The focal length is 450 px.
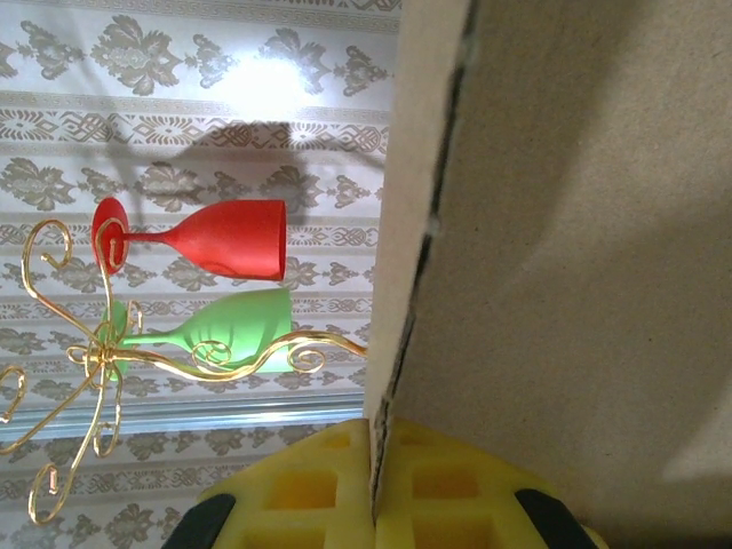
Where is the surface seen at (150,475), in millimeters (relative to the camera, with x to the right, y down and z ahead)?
(-381, 350, 770)

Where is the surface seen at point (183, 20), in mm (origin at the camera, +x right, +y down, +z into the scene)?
(-158, -215, 375)

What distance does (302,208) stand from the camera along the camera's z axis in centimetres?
53.8

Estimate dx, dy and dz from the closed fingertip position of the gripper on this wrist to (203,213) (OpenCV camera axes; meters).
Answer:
(-0.160, -0.094, 0.331)

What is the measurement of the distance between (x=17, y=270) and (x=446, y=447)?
26.04 inches

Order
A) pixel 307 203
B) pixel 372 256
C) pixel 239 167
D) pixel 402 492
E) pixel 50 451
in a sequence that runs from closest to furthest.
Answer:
pixel 402 492 < pixel 239 167 < pixel 307 203 < pixel 372 256 < pixel 50 451

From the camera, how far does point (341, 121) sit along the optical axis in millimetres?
460

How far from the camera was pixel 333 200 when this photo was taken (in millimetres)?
534

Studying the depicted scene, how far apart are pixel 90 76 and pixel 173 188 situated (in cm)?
13.2

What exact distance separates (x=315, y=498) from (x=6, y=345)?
2.603 feet

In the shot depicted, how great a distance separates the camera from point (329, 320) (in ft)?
2.311

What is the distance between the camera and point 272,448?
0.825 meters

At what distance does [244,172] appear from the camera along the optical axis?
0.492 m

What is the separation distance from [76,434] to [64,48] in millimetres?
692

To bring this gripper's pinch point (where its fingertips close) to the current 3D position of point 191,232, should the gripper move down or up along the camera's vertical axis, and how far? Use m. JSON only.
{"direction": "up", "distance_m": 0.075}

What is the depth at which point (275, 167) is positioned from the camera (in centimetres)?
49.2

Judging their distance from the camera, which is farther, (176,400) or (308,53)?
(176,400)

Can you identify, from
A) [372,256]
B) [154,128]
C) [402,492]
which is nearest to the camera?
[402,492]

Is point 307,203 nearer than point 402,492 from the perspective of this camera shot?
No

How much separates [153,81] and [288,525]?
451mm

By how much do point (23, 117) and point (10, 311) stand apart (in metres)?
0.321

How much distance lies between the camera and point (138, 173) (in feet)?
1.563

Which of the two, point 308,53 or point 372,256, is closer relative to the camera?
point 308,53

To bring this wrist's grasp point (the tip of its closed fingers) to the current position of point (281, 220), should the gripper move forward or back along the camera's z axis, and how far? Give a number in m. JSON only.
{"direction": "forward", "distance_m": 0.331}

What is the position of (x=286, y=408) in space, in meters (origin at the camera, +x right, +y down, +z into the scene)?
(-0.158, 0.257, 0.851)

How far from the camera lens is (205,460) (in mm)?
797

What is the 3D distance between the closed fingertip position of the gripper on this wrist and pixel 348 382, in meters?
0.775
